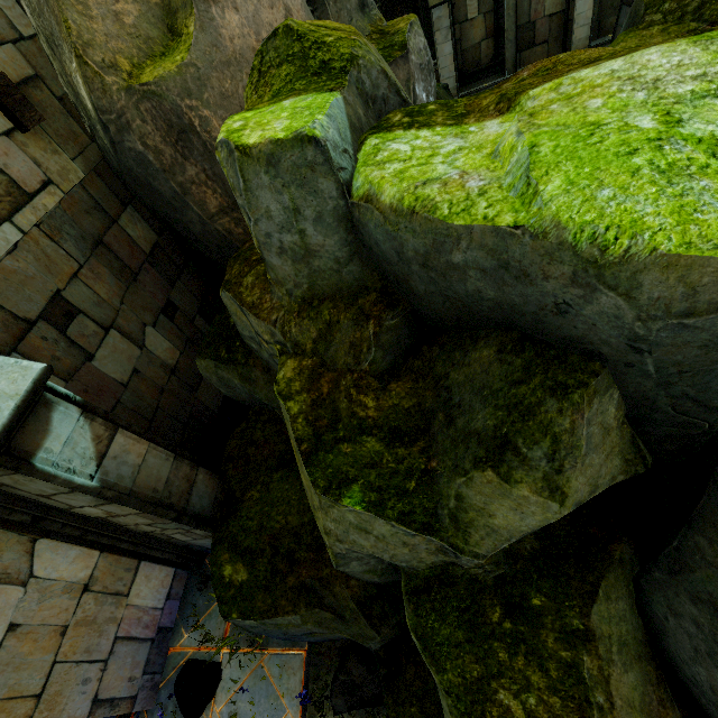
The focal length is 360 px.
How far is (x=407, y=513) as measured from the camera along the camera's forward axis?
2361 mm

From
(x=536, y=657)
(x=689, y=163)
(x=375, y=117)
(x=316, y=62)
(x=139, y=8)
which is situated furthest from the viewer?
(x=139, y=8)

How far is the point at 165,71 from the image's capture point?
3342 mm

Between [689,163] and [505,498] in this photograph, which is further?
[505,498]

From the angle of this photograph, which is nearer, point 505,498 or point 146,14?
point 505,498

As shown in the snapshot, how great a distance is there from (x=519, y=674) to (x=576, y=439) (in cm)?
147

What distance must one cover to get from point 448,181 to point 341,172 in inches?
29.9

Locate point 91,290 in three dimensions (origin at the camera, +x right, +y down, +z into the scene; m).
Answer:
(-3.53, -0.91, 4.74)

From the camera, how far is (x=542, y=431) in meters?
1.83

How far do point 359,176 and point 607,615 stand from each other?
10.2 ft

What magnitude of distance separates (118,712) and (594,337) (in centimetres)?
611

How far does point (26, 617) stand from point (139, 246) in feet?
15.8

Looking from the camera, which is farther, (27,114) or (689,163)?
(27,114)

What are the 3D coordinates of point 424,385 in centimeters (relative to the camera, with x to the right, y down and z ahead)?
(49, 20, 268)

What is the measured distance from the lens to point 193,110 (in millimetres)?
3514

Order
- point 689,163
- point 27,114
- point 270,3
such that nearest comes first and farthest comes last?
1. point 689,163
2. point 270,3
3. point 27,114

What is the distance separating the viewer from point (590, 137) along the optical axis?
163 cm

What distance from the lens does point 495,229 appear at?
1.67 m

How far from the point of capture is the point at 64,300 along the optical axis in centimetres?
438

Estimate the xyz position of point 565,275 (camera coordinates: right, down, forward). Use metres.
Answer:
(0.88, -0.36, 1.53)

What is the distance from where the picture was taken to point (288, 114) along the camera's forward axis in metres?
2.47

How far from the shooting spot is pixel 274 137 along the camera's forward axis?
229 cm

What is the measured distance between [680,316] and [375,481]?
1874 millimetres
